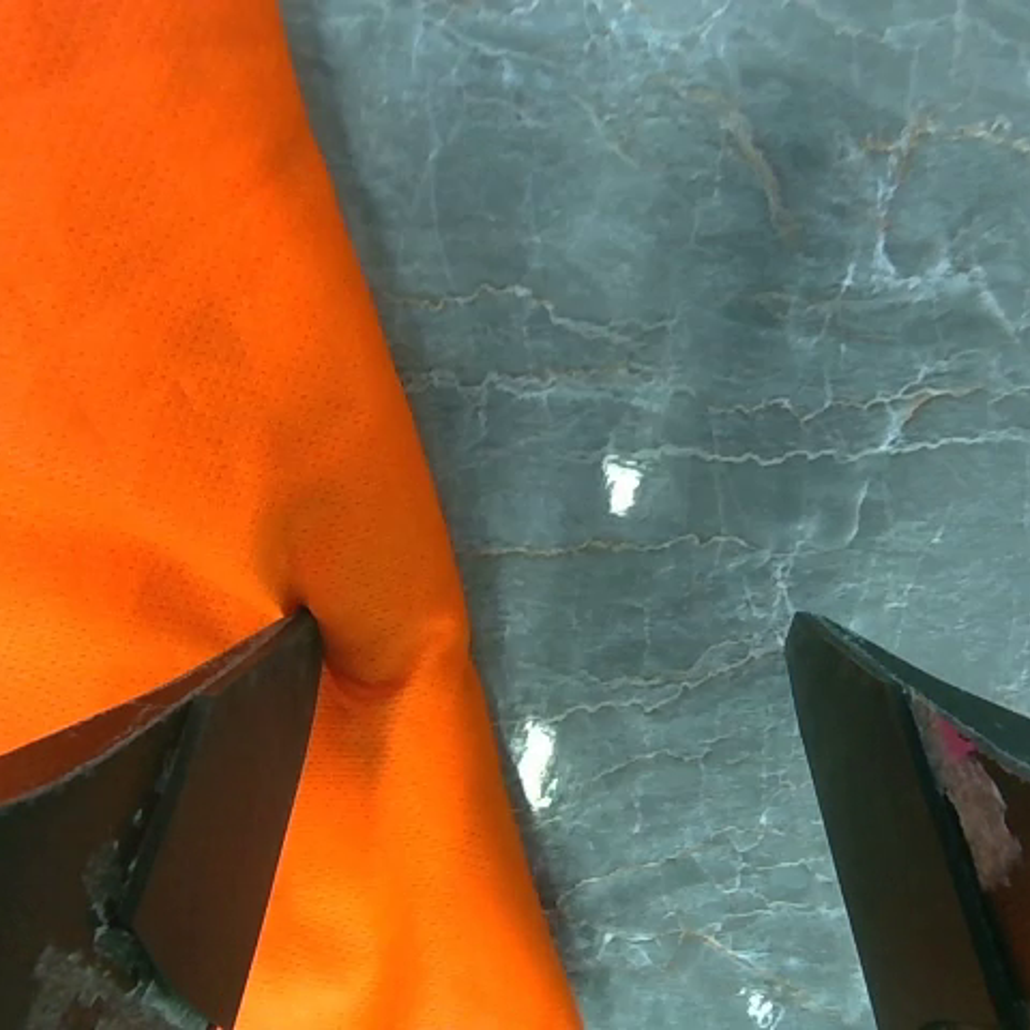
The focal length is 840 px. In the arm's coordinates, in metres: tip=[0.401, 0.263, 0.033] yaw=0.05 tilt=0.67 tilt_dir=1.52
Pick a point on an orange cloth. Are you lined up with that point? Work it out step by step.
Orange cloth: pixel (149, 449)
Spot straight below the gripper: (545, 605)
Offset right in the picture ≈ -0.063 m
Offset up in the picture ≈ 0.034 m
Picture right, in the arm's axes = (cos(yaw), sin(yaw)) = (cos(0.05), sin(0.05)) = (0.999, 0.050)
Picture up, in the arm's axes = (-sin(yaw), cos(yaw)) = (-0.050, 0.999)
Move = offset right · picture right + offset up · picture up = -0.063 · (0.999, 0.050) + 0.034 · (-0.050, 0.999) = (-0.065, 0.031) m
Goal = tip + move = (0.401, 0.263) + (-0.065, 0.031) = (0.336, 0.294) m
Length of the move = √((-0.065)² + 0.031²) = 0.072 m
Lined up (within 0.02 m)? 0.072 ≥ 0.02, so no
